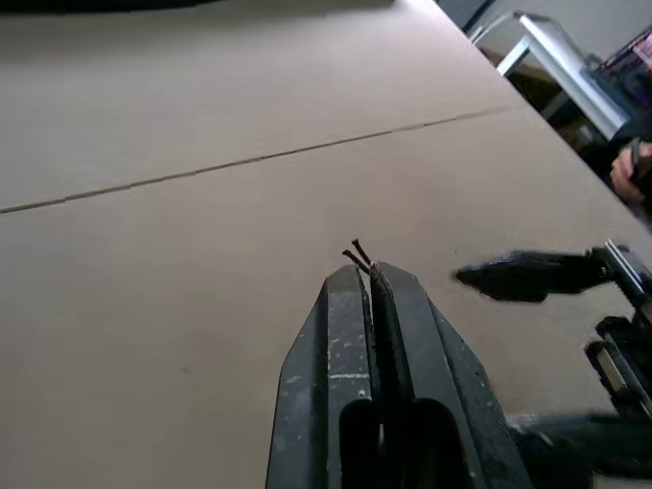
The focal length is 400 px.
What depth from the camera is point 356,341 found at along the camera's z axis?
0.069 metres

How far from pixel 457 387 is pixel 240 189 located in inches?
6.30

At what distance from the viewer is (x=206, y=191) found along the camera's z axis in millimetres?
190

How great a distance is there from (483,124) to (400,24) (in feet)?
0.504

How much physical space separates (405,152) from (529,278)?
0.148 meters

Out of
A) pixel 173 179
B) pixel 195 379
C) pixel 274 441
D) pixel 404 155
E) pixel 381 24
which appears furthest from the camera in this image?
pixel 381 24

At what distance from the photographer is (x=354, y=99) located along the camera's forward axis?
312 mm

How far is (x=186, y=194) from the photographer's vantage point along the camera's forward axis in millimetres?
183

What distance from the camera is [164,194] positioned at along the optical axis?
6.96 inches

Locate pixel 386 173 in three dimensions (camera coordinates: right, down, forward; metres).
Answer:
(0.038, -0.051, 0.279)

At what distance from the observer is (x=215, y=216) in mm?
184

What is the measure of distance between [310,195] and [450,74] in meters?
0.327

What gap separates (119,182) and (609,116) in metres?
1.431

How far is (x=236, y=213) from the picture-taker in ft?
0.629

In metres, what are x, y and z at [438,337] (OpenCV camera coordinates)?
(0.018, 0.015, 0.070)

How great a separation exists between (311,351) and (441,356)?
2.1 cm

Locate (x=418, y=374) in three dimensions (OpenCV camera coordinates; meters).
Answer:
(0.013, 0.019, 0.063)

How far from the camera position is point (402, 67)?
400 millimetres

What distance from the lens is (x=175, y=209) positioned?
17.6cm

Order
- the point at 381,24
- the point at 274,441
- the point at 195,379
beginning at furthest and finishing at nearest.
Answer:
the point at 381,24 > the point at 195,379 > the point at 274,441

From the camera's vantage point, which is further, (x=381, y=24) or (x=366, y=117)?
(x=381, y=24)

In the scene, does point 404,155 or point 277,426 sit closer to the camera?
point 277,426

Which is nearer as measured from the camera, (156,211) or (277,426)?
(277,426)
